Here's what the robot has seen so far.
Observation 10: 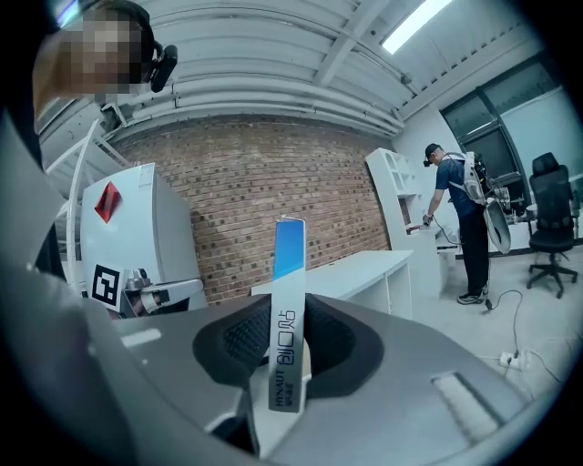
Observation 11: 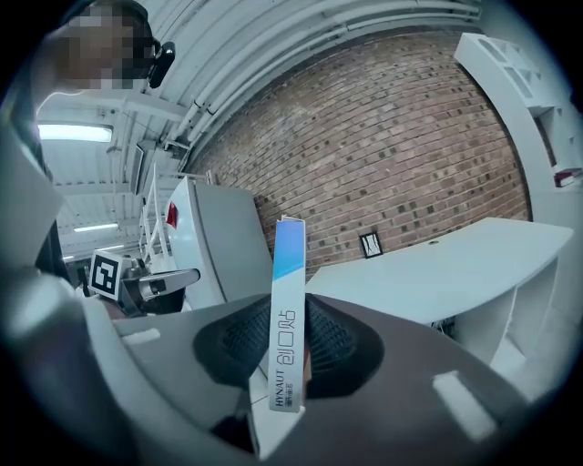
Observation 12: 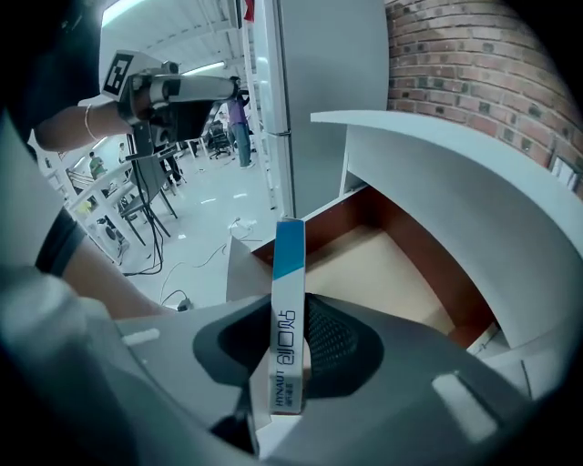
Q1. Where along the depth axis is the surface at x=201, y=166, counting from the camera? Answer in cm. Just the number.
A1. 310.5

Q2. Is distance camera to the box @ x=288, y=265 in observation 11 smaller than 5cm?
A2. Nope.

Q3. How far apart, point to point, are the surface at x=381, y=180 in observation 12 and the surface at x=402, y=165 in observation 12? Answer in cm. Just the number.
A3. 3.7

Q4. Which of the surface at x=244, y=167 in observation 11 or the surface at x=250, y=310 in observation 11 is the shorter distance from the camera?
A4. surface at x=250, y=310 in observation 11

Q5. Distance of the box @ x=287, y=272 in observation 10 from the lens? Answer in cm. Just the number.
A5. 9.8

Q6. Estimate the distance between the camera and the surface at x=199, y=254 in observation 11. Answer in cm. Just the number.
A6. 61.7

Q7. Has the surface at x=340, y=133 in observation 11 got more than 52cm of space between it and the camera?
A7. Yep.

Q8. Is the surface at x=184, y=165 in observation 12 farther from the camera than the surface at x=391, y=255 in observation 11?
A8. Yep.

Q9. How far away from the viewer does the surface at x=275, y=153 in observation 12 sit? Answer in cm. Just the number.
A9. 54.6

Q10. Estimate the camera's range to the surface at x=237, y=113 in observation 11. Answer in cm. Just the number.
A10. 123.3

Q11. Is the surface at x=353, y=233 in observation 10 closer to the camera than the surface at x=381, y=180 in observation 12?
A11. Nope.

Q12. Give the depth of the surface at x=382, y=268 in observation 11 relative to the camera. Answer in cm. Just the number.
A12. 59.9

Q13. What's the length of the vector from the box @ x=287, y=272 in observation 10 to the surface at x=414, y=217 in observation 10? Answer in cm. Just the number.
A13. 259.1

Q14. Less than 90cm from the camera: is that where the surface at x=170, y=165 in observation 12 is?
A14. Nope.

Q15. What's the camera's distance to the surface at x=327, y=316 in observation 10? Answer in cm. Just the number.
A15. 7.4

